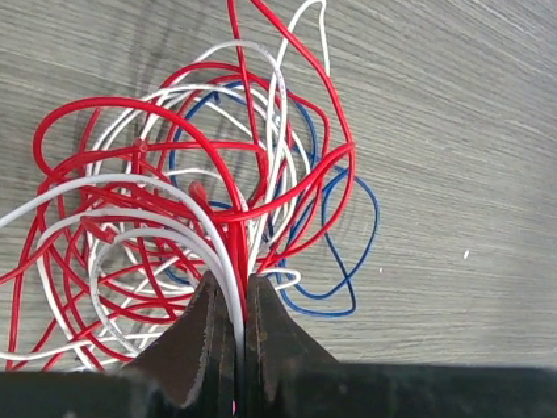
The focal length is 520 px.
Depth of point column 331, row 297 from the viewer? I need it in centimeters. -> 28.7 centimeters
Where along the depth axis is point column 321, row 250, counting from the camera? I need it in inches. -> 10.7 inches
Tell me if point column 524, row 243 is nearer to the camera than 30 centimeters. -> no
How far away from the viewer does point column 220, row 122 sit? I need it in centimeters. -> 21.9 centimeters
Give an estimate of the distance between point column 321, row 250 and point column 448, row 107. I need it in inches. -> 4.4 inches
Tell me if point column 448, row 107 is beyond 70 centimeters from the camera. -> no
